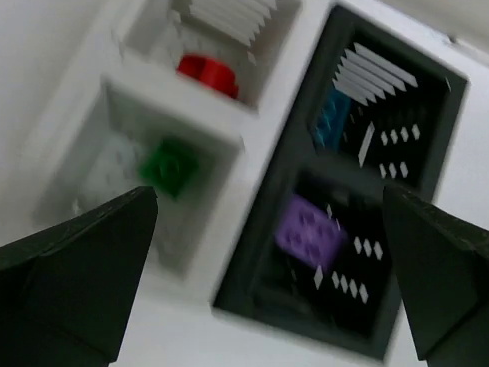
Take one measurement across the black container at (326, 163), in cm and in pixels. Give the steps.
Actual size ≈ 18.2 cm
Opposite edges: (297, 333), (396, 38)
Size in the image = √((396 − 297)² + (333 − 38)²) = 311 px
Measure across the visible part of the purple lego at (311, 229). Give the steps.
Actual size ≈ 3.4 cm
Opposite edges: (296, 257), (322, 212)
Size in the image = √((322 − 296)² + (257 − 212)²) = 52 px
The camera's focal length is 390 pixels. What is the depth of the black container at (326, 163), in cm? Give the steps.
Distance from the camera = focal length × actual size ÷ size in the image = 390 × 18.2 ÷ 311 = 22.8 cm
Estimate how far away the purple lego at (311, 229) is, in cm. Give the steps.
Distance from the camera = focal length × actual size ÷ size in the image = 390 × 3.4 ÷ 52 = 25.5 cm
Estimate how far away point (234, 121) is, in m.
0.204
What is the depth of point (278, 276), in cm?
30.4
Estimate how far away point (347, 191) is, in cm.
22.6
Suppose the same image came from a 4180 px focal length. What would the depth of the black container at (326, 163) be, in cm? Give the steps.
Distance from the camera = focal length × actual size ÷ size in the image = 4180 × 18.2 ÷ 311 = 244.6 cm
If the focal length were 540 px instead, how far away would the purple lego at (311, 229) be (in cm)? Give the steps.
Distance from the camera = focal length × actual size ÷ size in the image = 540 × 3.4 ÷ 52 = 35.3 cm
